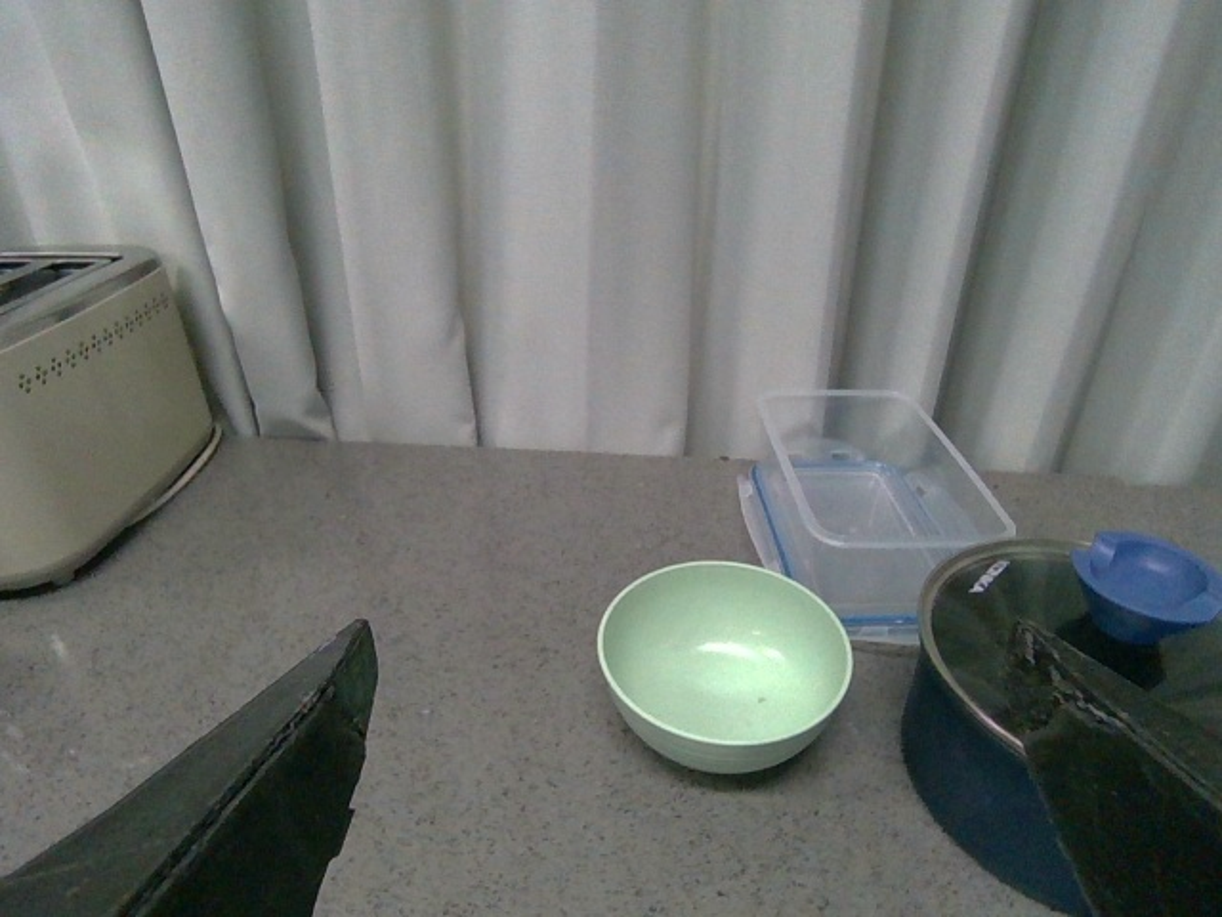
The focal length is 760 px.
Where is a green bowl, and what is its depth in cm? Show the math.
Location: (726, 661)
Opposite edges: (639, 578), (807, 745)
Span in the image = sqrt((807 - 639)^2 + (745 - 578)^2) = 237 px
Actual span: about 13.1 cm
Distance from the camera = focal length * actual span / span in the image = 760 * 13.1 / 237 = 42.0 cm
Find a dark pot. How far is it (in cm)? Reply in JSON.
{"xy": [946, 767], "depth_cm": 35.4}
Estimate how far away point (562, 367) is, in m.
0.648
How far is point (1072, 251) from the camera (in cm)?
57.5
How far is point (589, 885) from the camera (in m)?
0.345
